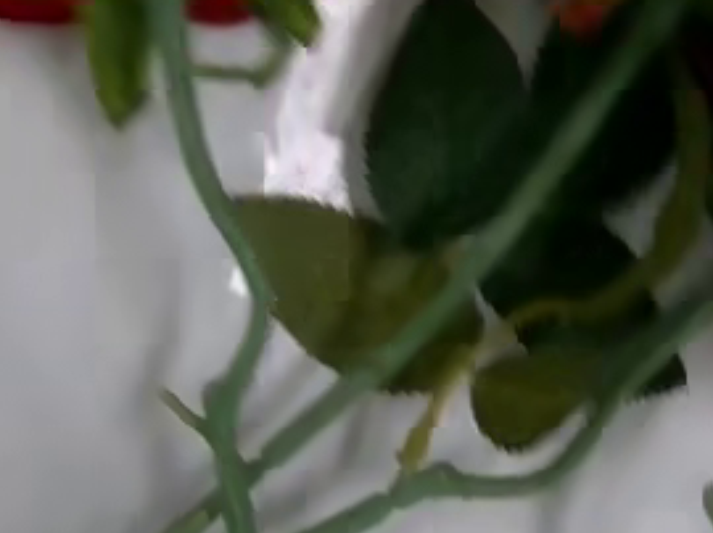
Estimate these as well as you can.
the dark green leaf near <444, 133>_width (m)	0.031
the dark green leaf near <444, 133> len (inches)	1.7
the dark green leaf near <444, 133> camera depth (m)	0.206
